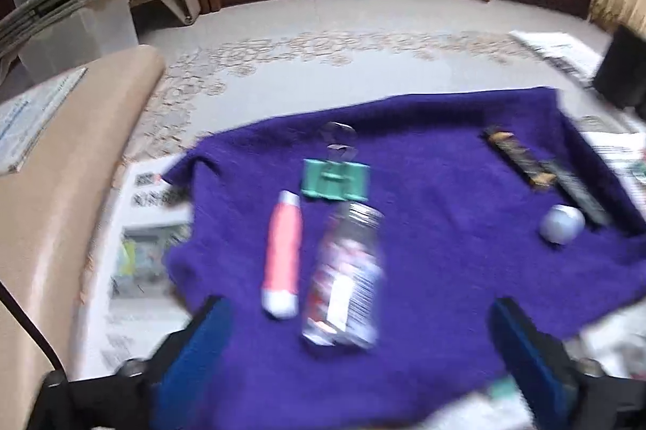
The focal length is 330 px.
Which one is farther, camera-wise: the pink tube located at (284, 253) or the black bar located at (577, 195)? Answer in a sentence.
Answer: Checking the pink tube located at (284, 253) against the black bar located at (577, 195), the farther from the camera turns out to be the black bar.
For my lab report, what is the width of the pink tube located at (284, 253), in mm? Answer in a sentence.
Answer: The width across the pink tube located at (284, 253) works out to 22mm.
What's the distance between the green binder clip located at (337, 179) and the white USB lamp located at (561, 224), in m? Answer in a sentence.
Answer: The green binder clip located at (337, 179) and the white USB lamp located at (561, 224) are 0.166m apart.
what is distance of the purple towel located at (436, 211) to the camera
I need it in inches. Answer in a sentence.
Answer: From where the picture was taken, the purple towel located at (436, 211) is about 9.1in away.
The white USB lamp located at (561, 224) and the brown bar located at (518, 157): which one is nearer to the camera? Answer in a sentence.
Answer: Between the white USB lamp located at (561, 224) and the brown bar located at (518, 157), the one closer to the camera is the white USB lamp.
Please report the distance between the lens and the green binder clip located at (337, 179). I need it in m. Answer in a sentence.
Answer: From where the picture was taken, the green binder clip located at (337, 179) is about 0.229m away.
